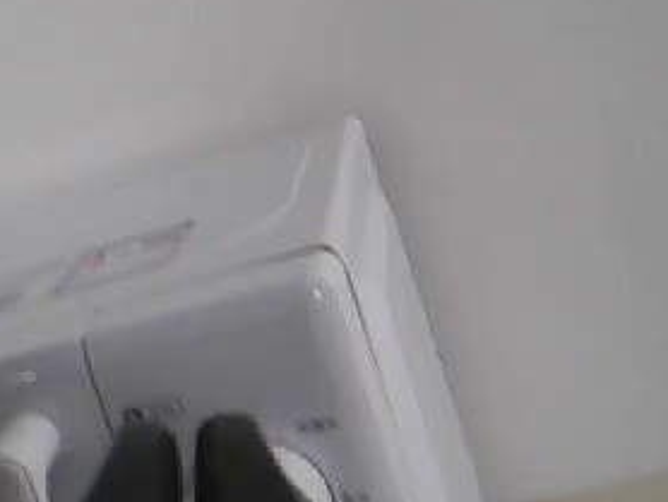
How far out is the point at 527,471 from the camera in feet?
2.357

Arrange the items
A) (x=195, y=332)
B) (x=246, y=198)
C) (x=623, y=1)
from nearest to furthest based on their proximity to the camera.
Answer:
(x=195, y=332) → (x=246, y=198) → (x=623, y=1)

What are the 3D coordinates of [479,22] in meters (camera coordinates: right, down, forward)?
(0.076, -0.121, 0.635)

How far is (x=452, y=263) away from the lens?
0.677m

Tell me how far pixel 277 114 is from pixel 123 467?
0.558m

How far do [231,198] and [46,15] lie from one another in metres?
0.197

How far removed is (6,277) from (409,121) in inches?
10.09

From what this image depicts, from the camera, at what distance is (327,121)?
655mm

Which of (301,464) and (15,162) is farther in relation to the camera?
(15,162)

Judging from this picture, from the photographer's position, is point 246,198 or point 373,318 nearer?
point 373,318

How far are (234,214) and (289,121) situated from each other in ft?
0.610

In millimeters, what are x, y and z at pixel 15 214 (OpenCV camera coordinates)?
(-185, -20, 673)

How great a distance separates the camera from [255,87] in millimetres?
648

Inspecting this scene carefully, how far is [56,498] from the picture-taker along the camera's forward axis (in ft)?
1.195

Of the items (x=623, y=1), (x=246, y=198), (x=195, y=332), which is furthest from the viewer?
(x=623, y=1)

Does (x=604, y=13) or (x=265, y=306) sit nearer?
(x=265, y=306)

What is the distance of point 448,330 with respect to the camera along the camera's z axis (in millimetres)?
689

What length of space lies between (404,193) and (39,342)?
0.335m

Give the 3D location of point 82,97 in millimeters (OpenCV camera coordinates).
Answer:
(-141, -86, 652)

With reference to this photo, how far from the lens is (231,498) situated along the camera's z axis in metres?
0.098

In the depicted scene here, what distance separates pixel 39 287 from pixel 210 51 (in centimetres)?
23.9

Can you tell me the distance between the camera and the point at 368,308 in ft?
1.270

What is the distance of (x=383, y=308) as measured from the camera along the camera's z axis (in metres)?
0.429
